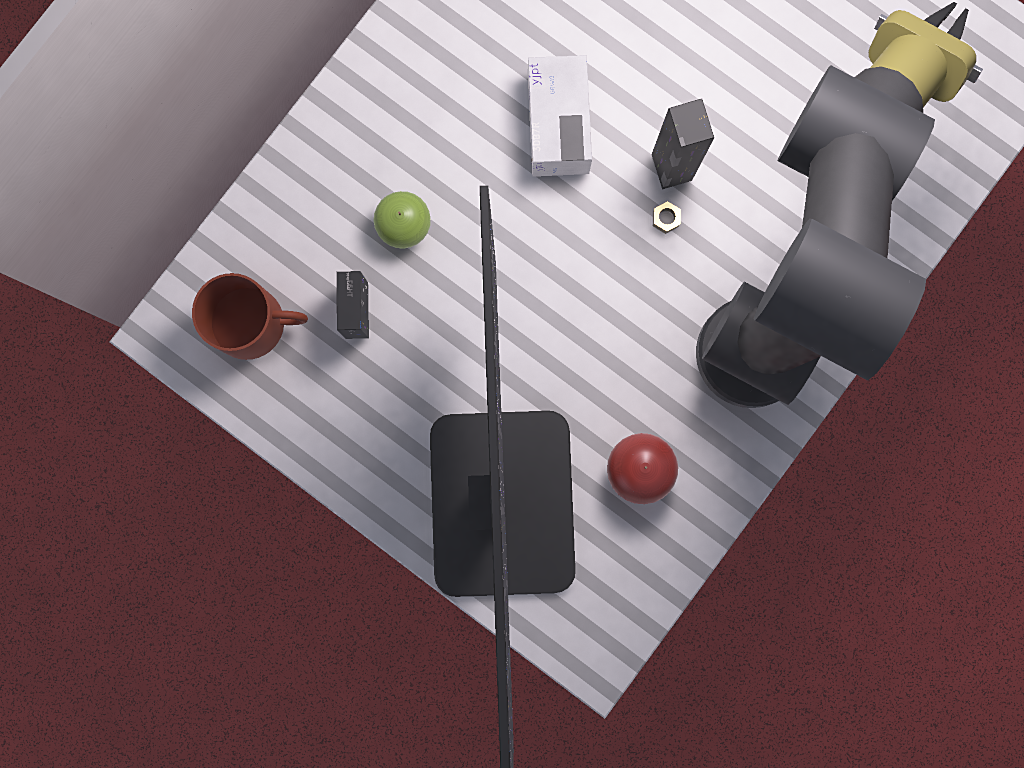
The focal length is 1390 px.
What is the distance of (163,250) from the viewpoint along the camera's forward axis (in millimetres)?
2130

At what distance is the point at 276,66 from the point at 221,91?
147 millimetres

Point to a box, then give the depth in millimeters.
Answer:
(682, 143), 1520 millimeters

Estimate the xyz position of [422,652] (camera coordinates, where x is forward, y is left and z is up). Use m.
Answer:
(2.552, 0.164, -0.493)

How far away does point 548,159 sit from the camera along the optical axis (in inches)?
65.01

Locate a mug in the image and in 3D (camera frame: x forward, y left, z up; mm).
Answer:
(240, 316), at (1705, 333, 83)

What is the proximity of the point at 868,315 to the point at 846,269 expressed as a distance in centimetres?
4.3

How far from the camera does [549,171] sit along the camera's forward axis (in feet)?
5.575

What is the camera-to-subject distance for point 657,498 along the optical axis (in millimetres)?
1631

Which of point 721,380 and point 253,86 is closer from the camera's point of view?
point 721,380

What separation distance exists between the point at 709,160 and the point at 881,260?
570mm

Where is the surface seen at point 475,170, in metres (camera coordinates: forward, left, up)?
(1.724, 0.045, 0.265)

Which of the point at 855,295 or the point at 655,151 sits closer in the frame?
the point at 855,295

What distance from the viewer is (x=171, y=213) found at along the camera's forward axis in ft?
6.746

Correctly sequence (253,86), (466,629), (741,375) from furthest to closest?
(466,629) > (253,86) > (741,375)

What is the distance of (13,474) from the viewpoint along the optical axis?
2.586 m

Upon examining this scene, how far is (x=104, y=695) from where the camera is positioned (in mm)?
2549

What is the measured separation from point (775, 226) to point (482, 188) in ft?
1.977

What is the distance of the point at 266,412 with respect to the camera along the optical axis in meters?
1.698
